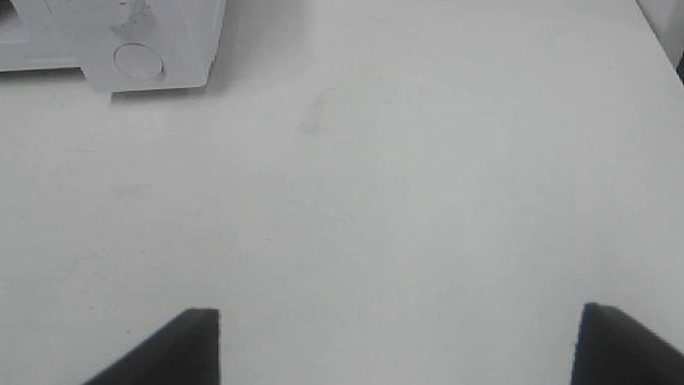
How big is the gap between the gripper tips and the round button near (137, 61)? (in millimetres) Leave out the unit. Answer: 437
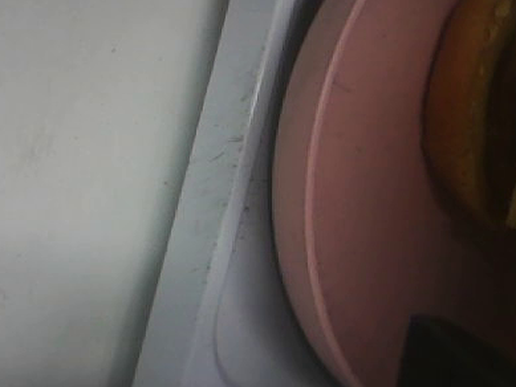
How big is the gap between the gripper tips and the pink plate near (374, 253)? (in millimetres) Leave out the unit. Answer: 183
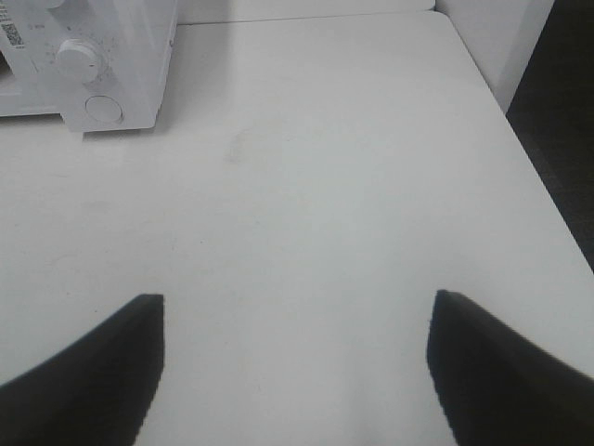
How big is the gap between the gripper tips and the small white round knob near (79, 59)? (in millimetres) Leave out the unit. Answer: 396
